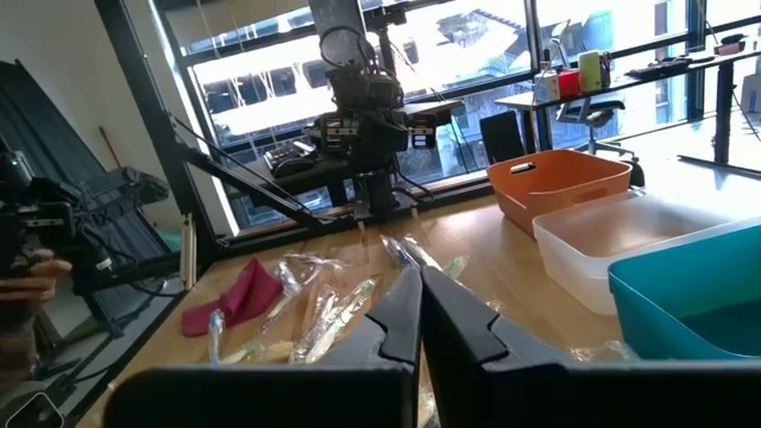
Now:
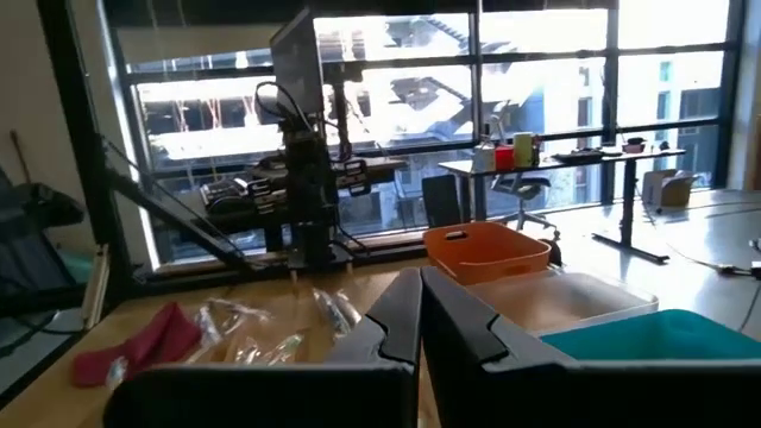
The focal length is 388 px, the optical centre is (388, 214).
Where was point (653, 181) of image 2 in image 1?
[755, 85]
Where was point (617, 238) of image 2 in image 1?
[710, 157]
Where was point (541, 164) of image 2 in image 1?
[613, 84]
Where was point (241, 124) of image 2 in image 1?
[293, 90]
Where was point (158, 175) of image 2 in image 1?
[226, 150]
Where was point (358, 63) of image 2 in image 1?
[400, 5]
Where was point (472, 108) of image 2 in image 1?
[528, 36]
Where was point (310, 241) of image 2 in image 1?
[373, 192]
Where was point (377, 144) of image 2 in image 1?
[429, 90]
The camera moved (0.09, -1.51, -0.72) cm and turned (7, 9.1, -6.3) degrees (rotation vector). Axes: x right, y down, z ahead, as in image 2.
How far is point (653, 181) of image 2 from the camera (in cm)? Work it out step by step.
In image 1: (755, 85)
Lens distortion: small
With the camera's turn undone = (755, 85) rotated by (-7, -9.1, 6.3) degrees = (653, 180)
Parallax in y = 180 - 181 = -1 px, too small to triangulate
Estimated depth ~ 402.1 cm
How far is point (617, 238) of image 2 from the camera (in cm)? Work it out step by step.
In image 1: (710, 157)
Lens distortion: small
With the camera's turn undone = (710, 157) rotated by (-7, -9.1, 6.3) degrees = (617, 237)
Parallax in y = 237 - 238 = -1 px, too small to triangulate
Estimated depth ~ 323.1 cm
